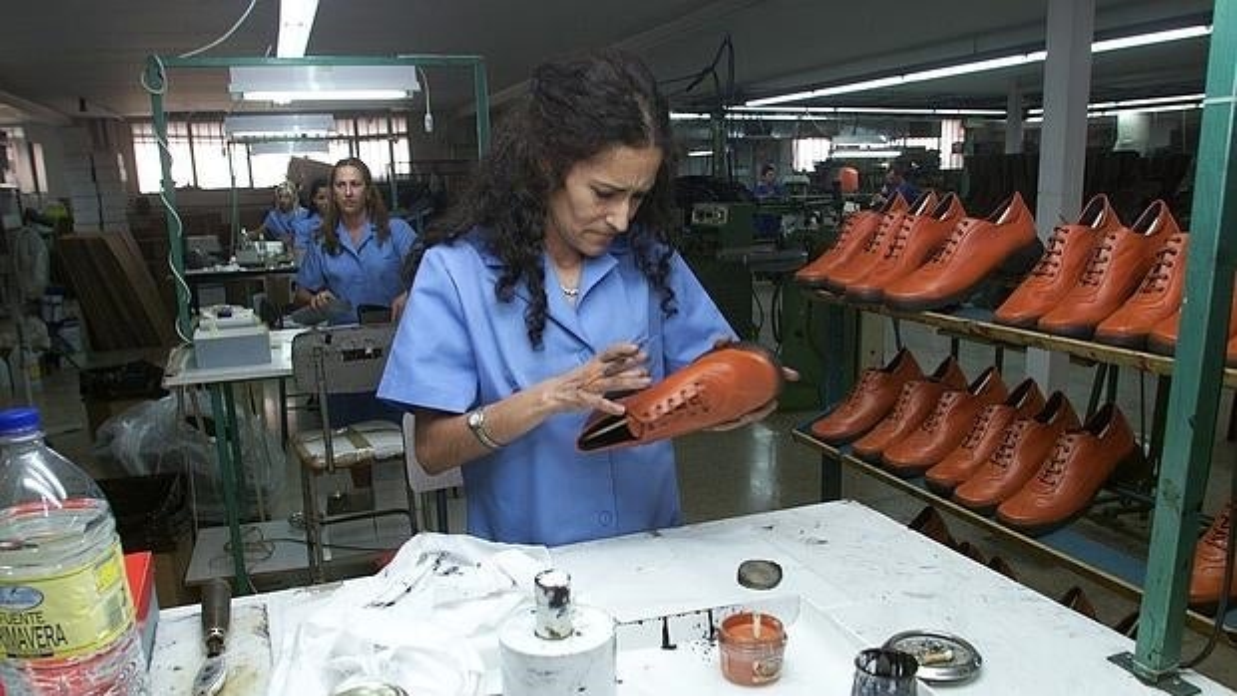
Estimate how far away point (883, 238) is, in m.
2.40
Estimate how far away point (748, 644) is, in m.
1.01
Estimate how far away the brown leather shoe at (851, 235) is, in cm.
250.4
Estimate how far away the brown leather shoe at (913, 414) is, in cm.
256.6
